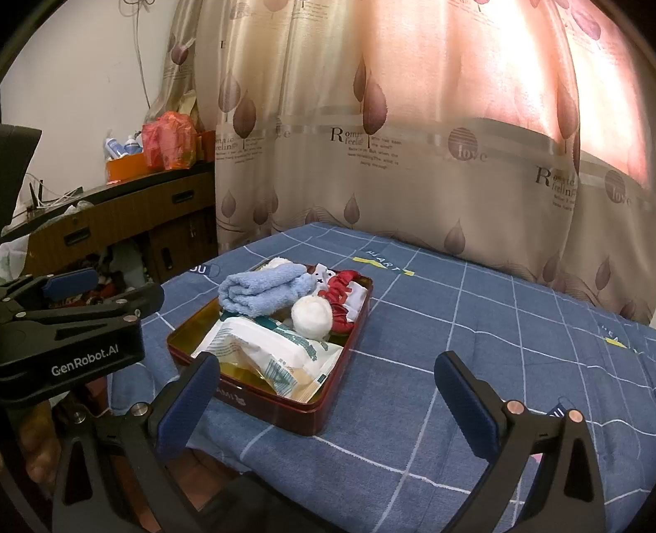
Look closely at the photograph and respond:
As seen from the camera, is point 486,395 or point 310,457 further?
point 310,457

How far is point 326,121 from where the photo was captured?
0.63 m

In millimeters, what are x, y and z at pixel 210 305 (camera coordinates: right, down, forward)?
(-145, 46, 288)

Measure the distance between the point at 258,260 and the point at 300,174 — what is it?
0.34 m

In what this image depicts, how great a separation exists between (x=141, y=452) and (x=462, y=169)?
25.09 inches

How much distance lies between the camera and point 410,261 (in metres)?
0.55

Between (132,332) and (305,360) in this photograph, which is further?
(305,360)

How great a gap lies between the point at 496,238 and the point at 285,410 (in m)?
0.57

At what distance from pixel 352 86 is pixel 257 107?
1.031 ft

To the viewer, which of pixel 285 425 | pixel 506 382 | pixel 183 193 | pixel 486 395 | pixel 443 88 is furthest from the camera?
pixel 183 193

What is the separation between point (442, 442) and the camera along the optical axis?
0.18 meters

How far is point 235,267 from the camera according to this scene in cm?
48.3

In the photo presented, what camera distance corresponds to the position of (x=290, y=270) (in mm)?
299

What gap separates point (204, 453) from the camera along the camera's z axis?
0.542ft

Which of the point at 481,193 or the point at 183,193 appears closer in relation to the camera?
the point at 481,193

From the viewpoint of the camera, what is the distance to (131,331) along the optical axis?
0.272ft

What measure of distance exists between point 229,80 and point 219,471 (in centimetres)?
89.0

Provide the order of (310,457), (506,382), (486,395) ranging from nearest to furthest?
1. (486,395)
2. (310,457)
3. (506,382)

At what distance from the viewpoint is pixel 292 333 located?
238mm

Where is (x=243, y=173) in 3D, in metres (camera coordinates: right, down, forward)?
(-0.274, -0.304, 0.763)

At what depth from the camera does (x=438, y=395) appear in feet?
0.76

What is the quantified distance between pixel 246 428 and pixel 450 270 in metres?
0.49

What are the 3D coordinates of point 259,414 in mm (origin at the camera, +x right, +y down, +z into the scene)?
(-63, 135, 200)
